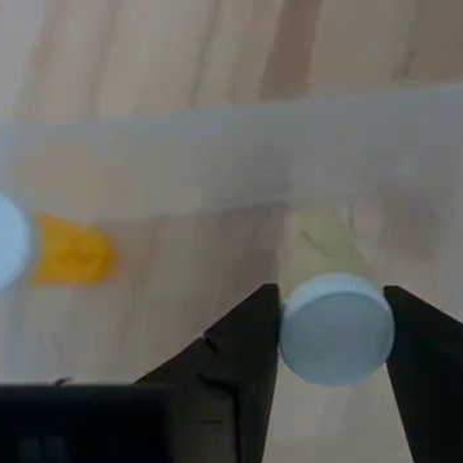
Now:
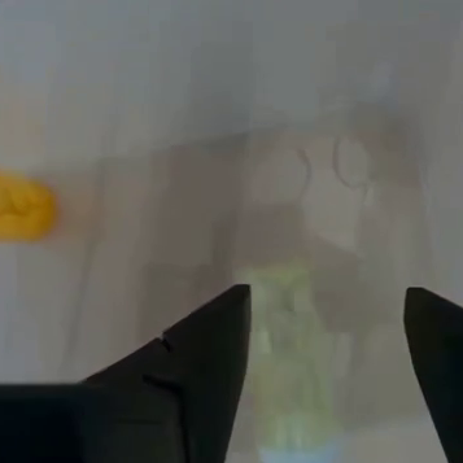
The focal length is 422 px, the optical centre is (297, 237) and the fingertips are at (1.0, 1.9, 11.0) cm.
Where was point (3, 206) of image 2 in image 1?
[70, 254]
